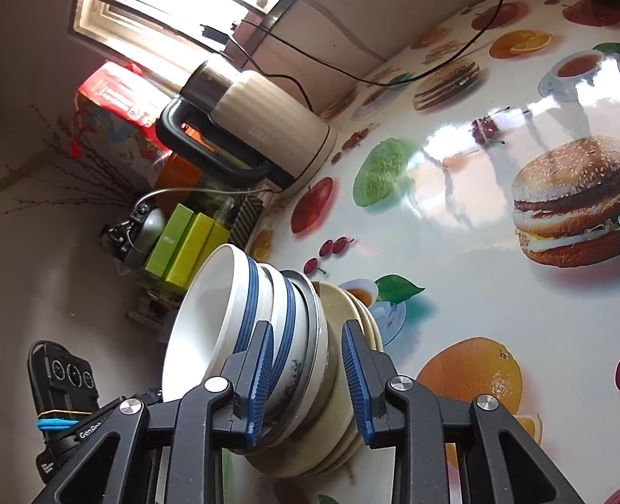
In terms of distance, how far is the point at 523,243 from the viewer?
0.129m

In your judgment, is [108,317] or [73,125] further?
[108,317]

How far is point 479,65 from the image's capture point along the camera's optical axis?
0.719 ft

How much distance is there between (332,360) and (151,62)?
80.8cm

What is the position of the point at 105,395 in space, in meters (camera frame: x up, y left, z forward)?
(-0.562, 0.795, 0.807)

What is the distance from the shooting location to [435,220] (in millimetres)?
194

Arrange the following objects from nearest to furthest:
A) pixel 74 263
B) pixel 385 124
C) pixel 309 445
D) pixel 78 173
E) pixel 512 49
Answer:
1. pixel 309 445
2. pixel 512 49
3. pixel 385 124
4. pixel 78 173
5. pixel 74 263

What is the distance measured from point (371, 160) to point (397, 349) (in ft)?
0.706

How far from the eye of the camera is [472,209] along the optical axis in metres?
0.170

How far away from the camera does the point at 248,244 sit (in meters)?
0.542

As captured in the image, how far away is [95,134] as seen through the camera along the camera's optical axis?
0.546m

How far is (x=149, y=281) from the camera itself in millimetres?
859

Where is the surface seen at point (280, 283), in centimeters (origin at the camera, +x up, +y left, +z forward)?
(-1.7, 1.6, 15.8)

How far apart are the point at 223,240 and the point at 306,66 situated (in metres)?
0.391

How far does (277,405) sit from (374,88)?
46.1cm

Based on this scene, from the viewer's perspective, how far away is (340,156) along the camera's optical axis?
377 mm

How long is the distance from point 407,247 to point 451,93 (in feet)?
0.592

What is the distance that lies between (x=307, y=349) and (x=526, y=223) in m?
0.144

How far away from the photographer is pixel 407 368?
156 millimetres

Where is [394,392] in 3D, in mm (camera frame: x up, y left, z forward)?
(-42, -26, 76)

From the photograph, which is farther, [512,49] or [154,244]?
[154,244]

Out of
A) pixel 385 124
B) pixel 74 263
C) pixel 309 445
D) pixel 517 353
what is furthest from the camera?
pixel 74 263

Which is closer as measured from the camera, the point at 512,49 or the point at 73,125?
the point at 512,49
